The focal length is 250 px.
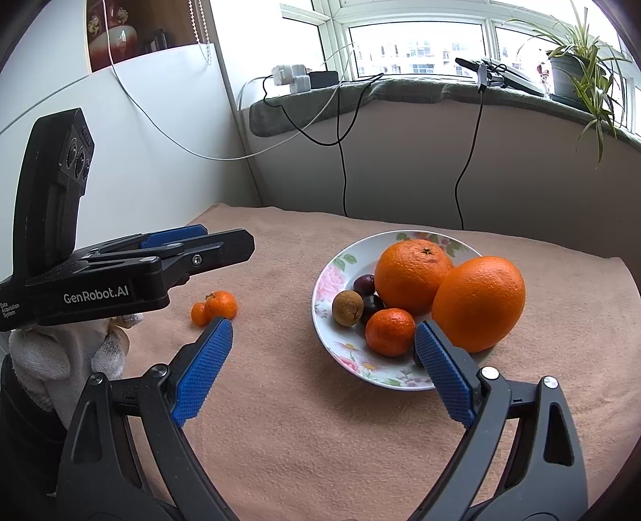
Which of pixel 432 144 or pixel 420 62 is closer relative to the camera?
pixel 432 144

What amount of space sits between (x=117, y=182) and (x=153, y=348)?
295 millimetres

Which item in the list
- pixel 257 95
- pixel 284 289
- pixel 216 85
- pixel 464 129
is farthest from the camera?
pixel 257 95

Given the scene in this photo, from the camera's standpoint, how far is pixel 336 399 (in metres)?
0.172

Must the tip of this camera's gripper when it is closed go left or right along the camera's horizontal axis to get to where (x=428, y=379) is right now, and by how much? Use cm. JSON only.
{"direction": "right", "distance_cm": 7.4}

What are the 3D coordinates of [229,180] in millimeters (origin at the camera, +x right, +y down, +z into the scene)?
(-227, -179, 557)

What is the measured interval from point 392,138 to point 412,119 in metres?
0.052

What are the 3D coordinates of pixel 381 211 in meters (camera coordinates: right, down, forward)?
(0.123, -0.085, 0.494)

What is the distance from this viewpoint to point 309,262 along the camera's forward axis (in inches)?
12.27

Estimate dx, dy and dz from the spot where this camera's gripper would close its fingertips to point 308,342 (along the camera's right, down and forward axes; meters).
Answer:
(-0.014, 0.047, 0.094)

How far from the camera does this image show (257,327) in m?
0.248

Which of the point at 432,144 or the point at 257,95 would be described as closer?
the point at 432,144

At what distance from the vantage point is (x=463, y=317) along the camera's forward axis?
138 millimetres

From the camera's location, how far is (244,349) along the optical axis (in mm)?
226

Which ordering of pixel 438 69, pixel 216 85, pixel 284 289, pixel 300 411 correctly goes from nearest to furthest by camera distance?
1. pixel 300 411
2. pixel 284 289
3. pixel 216 85
4. pixel 438 69

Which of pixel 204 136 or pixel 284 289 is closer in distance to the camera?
pixel 284 289

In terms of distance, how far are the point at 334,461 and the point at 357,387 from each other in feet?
0.215

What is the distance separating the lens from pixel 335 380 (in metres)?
0.186

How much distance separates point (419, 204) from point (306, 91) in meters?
0.318

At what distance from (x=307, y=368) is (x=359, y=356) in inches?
2.06

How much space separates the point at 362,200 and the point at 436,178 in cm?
16.1

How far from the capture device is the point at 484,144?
0.318 metres

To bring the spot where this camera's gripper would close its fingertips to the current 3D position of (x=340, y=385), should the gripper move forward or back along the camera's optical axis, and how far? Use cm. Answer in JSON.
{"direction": "forward", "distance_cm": 5.2}

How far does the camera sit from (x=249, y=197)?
62.8cm

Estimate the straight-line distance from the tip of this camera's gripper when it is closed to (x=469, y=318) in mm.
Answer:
94

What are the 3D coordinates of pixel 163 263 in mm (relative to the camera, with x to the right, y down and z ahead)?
(-69, 5, 92)

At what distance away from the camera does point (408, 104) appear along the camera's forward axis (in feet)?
1.123
